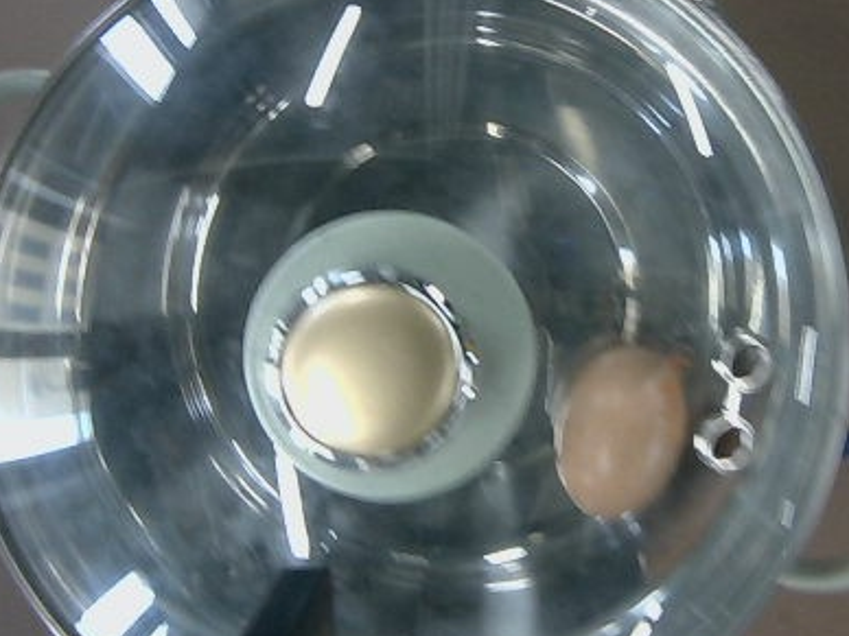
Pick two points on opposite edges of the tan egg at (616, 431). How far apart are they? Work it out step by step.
Physical span ≈ 3.9 cm
Edges: (556, 431), (685, 431)
Apparent span = 685 - 556 = 129 px
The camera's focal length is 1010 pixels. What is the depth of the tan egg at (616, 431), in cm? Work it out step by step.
Distance from the camera = focal length × physical span / apparent span = 1010 × 3.9 / 129 = 30.5 cm
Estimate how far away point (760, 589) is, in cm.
27.3
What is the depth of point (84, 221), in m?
0.290
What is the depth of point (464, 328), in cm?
22.7
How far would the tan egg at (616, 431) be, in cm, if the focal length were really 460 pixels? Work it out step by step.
Distance from the camera = focal length × physical span / apparent span = 460 × 3.9 / 129 = 13.9 cm
